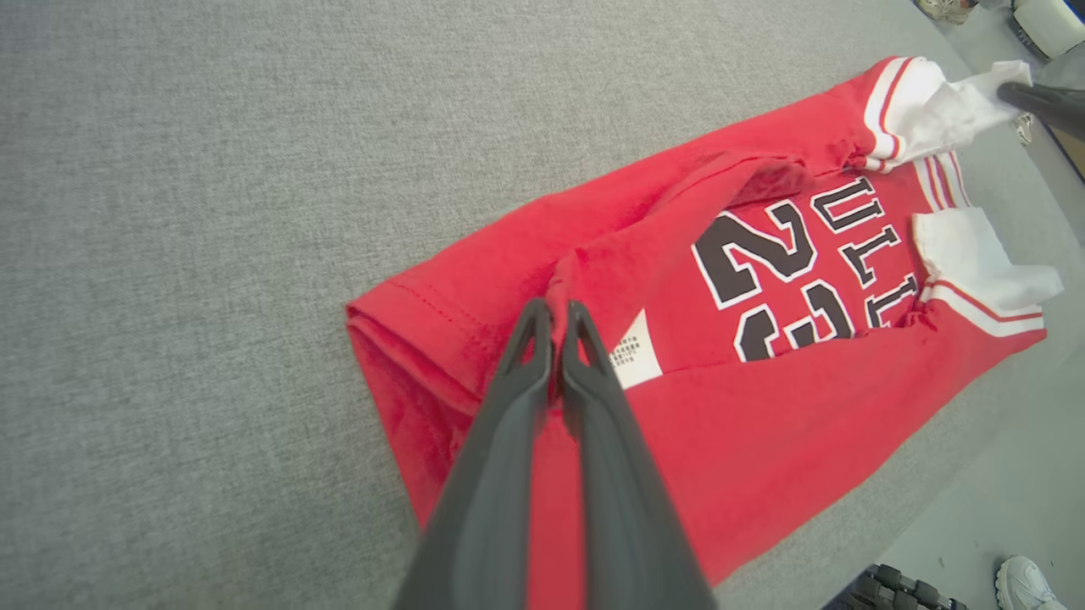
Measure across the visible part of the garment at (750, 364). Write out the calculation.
True size ≈ 17.7 cm
Edge pixels: (665, 151), (811, 516)
Apparent size = √((811 - 665)² + (516 - 151)²) = 393 px
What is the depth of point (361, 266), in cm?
14.1
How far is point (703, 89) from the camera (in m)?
0.236
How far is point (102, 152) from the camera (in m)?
0.127
